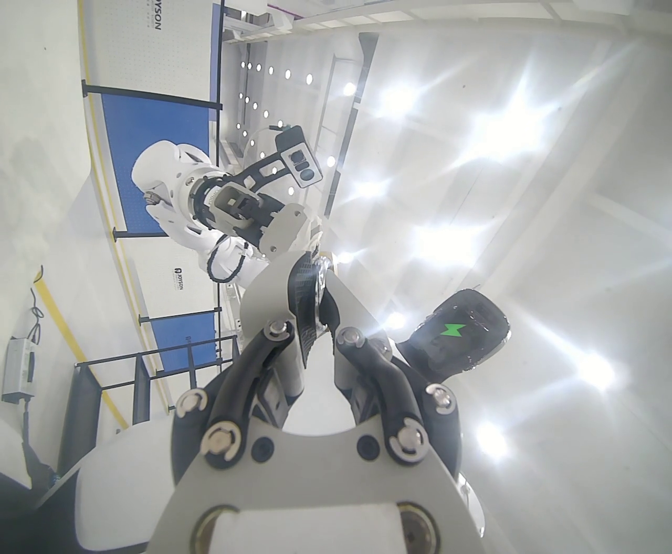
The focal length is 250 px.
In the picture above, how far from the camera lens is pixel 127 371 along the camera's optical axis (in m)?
2.563

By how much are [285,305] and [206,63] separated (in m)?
2.949

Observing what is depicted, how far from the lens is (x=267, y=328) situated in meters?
0.091

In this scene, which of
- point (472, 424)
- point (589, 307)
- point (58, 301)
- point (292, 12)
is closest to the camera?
point (58, 301)

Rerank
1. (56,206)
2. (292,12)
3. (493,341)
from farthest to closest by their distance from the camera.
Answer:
(292,12) → (493,341) → (56,206)

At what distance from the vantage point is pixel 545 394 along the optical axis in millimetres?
2865

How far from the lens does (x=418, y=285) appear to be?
4331mm

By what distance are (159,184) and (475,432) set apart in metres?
4.701

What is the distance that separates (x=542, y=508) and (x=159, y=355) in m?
5.690

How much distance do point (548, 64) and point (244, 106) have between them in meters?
6.685

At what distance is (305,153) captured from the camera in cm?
28.5

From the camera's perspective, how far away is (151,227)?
282.7 cm

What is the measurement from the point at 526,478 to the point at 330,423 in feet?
14.278

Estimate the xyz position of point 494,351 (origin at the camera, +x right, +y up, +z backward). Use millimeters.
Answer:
(385, -170, -561)

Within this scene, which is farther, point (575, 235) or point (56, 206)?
point (575, 235)

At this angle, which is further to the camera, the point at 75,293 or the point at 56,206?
the point at 75,293

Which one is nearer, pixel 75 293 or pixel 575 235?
pixel 75 293

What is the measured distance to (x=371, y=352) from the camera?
3.37 inches

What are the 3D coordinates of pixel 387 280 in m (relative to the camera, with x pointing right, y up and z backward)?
(1.175, -0.078, -4.837)

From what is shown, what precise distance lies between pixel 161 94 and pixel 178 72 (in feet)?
0.799

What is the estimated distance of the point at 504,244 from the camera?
3.237 m

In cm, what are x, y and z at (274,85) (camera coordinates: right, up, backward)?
(-135.0, 497.0, -634.2)

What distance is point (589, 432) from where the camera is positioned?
248.3cm
